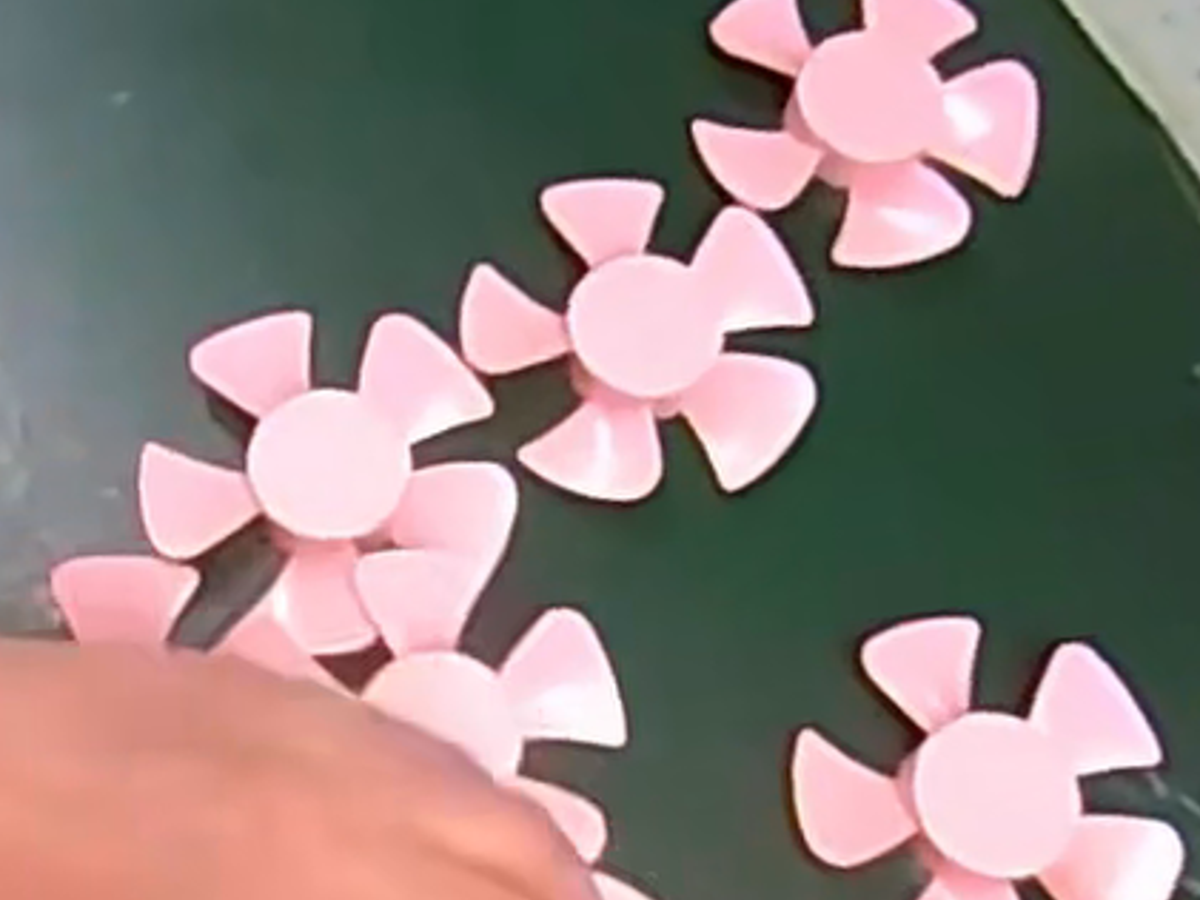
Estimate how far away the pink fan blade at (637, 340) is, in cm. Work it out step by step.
Edges: (458, 323), (812, 323)
True size ≈ 7.4 cm
Apparent size = 812 - 458 = 354 px
Focal length ≈ 1940 px
Distance = focal length · true size / apparent size = 1940 · 7.4 / 354 = 40.6 cm
